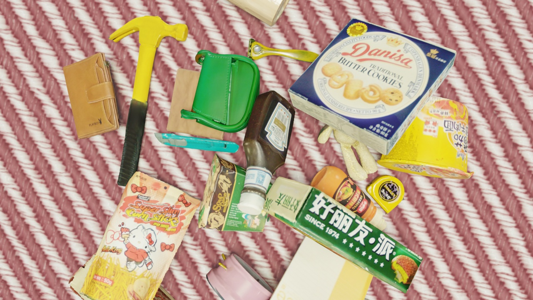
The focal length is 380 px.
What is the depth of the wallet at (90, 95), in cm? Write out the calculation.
Endpoints: (84, 59), (100, 134)
Physical size: about 13.3 cm
Size in the image = sqrt((100 - 84)^2 + (134 - 59)^2) = 77 px
Distance from the camera = focal length * physical size / size in the image = 380 * 13.3 / 77 = 65.6 cm
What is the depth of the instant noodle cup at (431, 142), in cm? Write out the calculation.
Endpoints: (377, 161), (467, 161)
Physical size: about 14.5 cm
Size in the image = 467 - 377 = 90 px
Distance from the camera = focal length * physical size / size in the image = 380 * 14.5 / 90 = 61.2 cm
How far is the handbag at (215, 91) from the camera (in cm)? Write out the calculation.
Endpoints: (233, 54), (213, 128)
Physical size: about 12.9 cm
Size in the image = sqrt((233 - 213)^2 + (128 - 54)^2) = 77 px
Distance from the camera = focal length * physical size / size in the image = 380 * 12.9 / 77 = 63.7 cm
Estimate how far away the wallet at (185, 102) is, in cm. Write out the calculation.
Endpoints: (195, 70), (195, 135)
Physical size: about 11.5 cm
Size in the image = 135 - 70 = 65 px
Distance from the camera = focal length * physical size / size in the image = 380 * 11.5 / 65 = 67.2 cm
